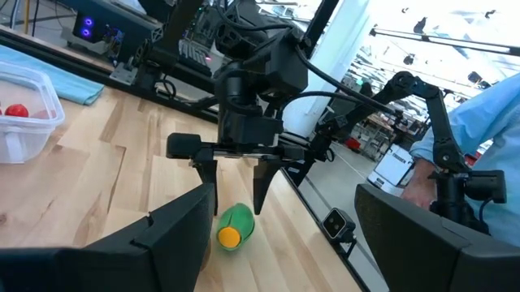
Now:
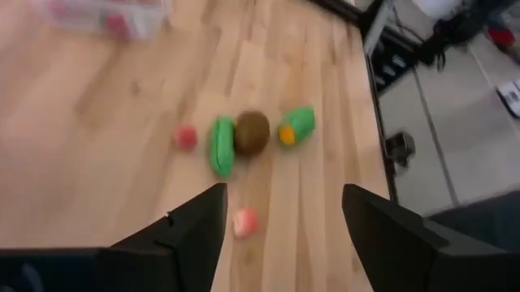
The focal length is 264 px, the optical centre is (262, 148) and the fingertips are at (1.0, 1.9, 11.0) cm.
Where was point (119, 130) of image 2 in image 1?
out of view
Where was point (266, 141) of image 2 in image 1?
[208, 252]
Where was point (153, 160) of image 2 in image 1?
out of view
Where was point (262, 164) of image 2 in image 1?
[209, 282]
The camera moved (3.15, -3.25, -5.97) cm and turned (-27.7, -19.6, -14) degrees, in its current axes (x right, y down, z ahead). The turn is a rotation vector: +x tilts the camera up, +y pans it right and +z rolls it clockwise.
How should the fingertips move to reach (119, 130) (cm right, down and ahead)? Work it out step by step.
Same point in image 1: out of view, so can't triangulate
Depth ≈ 29.8 cm
Right of the camera = (x - centre x) · depth / focal length = (119 - 262) · 29.8 / 264 = -16.1 cm
Down from the camera = (y - centre y) · depth / focal length = (130 - 148) · 29.8 / 264 = -2.0 cm
Offset = (right, down, depth) - fingertips = (-16.1, -2.0, 29.8) - (1.0, 1.9, 11.0) = (-17.1, -3.9, 18.8) cm
Would closing now pinch that exact spot? no
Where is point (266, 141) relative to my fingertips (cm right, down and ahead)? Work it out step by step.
Same point in image 1: (208, 252)
Lens distortion: small
Without the rotation = (208, 252) rotated by (27.7, 19.6, 14) degrees = (294, 115)
Disparity in x = 294 - 266 = 28 px
Pixels from centre = 294 - 262 = 32 px
Depth = (focal length · move right - pixels from centre · move ahead) / disparity = (264 · 3.15 - 32 · (-5.97)) / 28 = (831.6 - (-191.04)) / 28 = 1022.64 / 28 = 36.5 cm
Right of the camera = (x - centre x) · depth / focal length = (266 - 262) · 36.5 / 264 = 0.6 cm
Down from the camera = (y - centre y) · depth / focal length = (141 - 148) · 36.5 / 264 = -1.0 cm
Offset = (right, down, depth) - fingertips = (0.6, -1.0, 36.5) - (1.0, 1.9, 11.0) = (-0.4, -2.9, 25.5) cm
Would closing now pinch that exact spot? no
